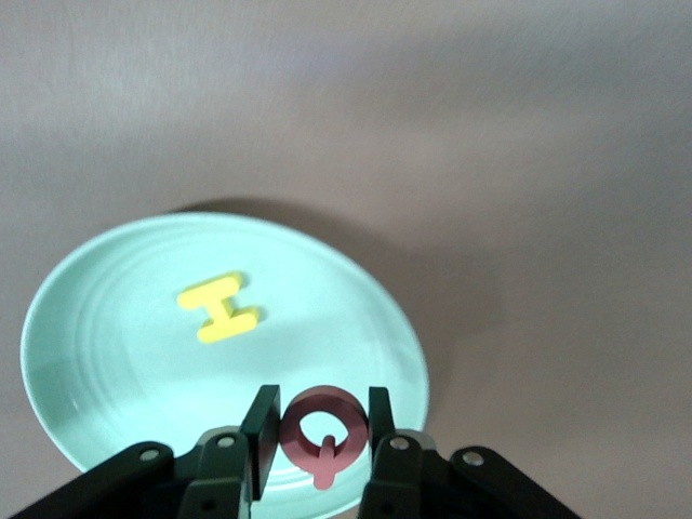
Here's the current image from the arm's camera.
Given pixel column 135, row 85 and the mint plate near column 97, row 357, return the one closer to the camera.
pixel column 135, row 85

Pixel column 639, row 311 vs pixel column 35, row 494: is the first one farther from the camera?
No

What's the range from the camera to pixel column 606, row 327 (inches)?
8.8

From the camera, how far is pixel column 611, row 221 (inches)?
7.8

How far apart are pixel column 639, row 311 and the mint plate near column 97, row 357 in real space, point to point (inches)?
11.4

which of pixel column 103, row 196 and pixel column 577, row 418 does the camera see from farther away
pixel column 577, row 418

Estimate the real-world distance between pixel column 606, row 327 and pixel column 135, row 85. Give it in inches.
10.1

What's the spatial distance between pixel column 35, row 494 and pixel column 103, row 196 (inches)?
8.8

